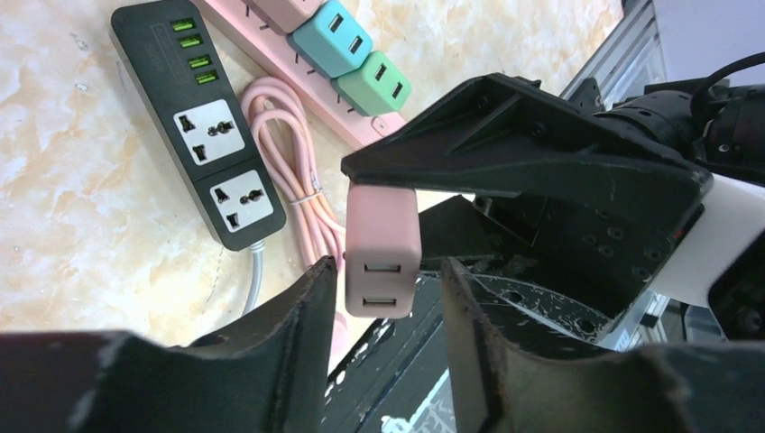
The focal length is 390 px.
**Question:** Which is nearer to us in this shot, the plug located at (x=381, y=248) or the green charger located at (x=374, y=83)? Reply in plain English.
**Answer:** In the comparison between the plug located at (x=381, y=248) and the green charger located at (x=374, y=83), the closer to the camera is the plug.

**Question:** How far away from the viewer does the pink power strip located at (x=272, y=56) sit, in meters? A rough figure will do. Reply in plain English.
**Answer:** The pink power strip located at (x=272, y=56) appears at a camera distance of 0.27 meters.

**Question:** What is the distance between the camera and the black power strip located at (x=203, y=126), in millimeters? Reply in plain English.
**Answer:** The camera sees the black power strip located at (x=203, y=126) at a depth of 246 millimeters.

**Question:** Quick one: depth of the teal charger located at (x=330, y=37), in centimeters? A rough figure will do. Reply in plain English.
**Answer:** From where the picture was taken, the teal charger located at (x=330, y=37) is about 24 centimeters away.

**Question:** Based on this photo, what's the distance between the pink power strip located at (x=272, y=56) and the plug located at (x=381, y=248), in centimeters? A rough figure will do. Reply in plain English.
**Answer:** The pink power strip located at (x=272, y=56) and the plug located at (x=381, y=248) sit about 20 centimeters from each other.

